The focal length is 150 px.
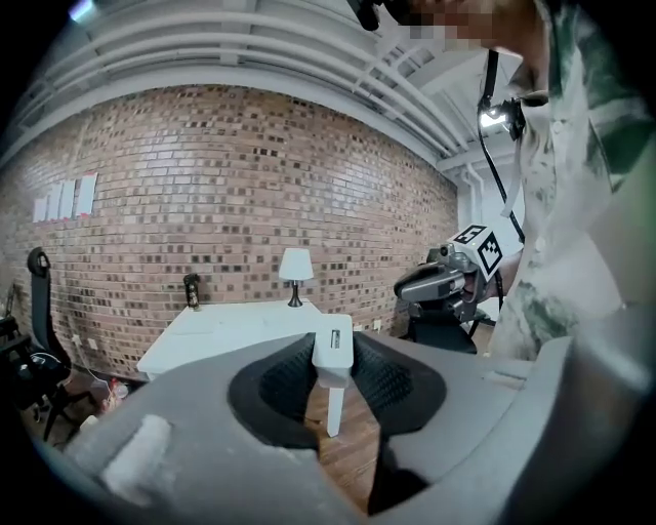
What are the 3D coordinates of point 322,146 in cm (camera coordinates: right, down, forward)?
(-4.3, -85.1, 100.9)

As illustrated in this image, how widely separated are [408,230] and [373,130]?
40.55 inches

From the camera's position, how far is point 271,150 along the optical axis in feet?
2.861

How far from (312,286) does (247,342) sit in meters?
0.614

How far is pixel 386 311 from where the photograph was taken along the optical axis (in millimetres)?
1420

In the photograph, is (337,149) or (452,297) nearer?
(452,297)

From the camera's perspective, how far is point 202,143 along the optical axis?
0.687 meters

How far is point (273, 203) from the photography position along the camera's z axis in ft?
3.036

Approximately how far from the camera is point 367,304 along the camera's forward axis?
4.286 ft

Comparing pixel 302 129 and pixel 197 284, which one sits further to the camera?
pixel 302 129

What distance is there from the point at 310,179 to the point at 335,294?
861mm

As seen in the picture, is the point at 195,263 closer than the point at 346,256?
Yes

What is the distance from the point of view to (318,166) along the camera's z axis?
1.015 meters

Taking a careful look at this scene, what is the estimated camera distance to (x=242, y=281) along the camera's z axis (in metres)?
0.893

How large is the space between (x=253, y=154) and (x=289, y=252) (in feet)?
2.282

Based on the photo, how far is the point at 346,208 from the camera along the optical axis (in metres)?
1.139

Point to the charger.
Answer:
(333, 353)

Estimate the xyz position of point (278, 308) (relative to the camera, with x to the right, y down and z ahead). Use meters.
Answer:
(-0.299, 0.294, 0.883)
